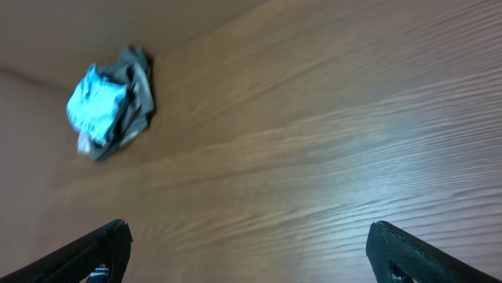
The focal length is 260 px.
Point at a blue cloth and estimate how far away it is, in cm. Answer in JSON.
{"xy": [92, 105], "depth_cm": 70.0}
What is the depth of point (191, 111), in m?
0.659
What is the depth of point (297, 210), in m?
0.433
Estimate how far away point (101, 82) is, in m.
0.733
